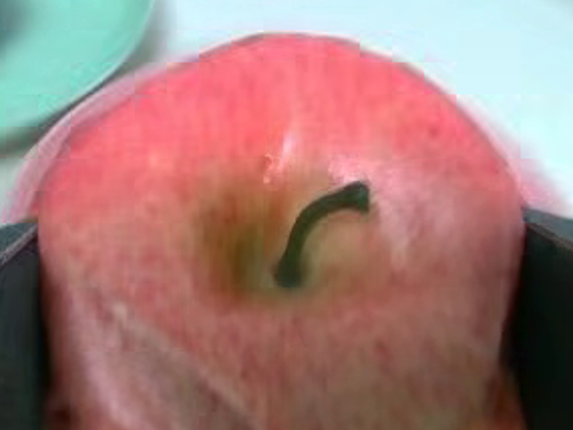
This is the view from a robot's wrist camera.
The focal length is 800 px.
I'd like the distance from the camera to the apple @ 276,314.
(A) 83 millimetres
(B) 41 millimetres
A
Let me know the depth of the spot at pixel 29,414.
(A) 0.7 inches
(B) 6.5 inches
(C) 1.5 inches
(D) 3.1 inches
D
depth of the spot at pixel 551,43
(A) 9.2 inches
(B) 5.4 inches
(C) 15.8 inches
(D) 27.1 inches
C
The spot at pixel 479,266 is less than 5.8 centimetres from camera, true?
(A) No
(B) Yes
A
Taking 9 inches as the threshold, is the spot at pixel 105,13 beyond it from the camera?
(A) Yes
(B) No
A
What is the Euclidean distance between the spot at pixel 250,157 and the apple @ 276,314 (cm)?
1.8 centimetres
